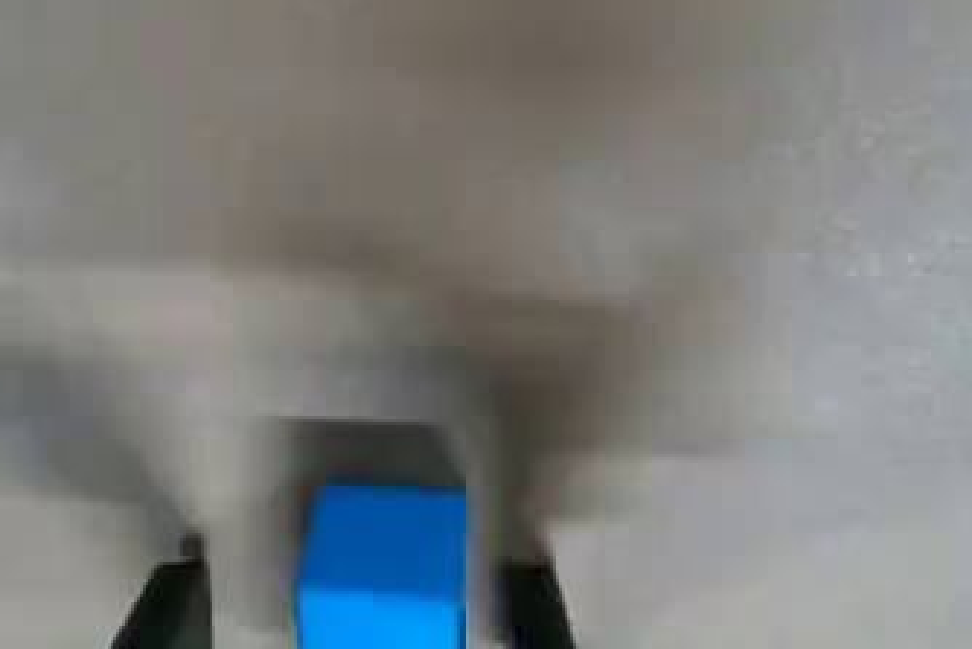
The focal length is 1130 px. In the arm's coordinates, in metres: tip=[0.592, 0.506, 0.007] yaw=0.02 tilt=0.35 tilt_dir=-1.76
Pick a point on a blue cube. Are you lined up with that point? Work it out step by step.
Blue cube: at (382, 592)
Where the gripper would land: (361, 606)
Gap right in the image: about 0.005 m
Gap up in the image: about 0.023 m
Image right, in the arm's axes = (cos(yaw), sin(yaw)) = (cos(0.02), sin(0.02)) = (1.000, 0.020)
Image up, in the arm's axes = (-sin(yaw), cos(yaw)) = (-0.020, 1.000)
Move = gap right * image right + gap up * image up = 0.005 * (1.000, 0.020) + 0.023 * (-0.020, 1.000) = (0.005, 0.023) m
Goal = tip + move = (0.592, 0.506) + (0.005, 0.023) = (0.597, 0.529) m
Distance to move = sqrt(0.005^2 + 0.023^2) = 0.024 m
Lined up (within 0.02 m)? 0.024 >= 0.02, so no
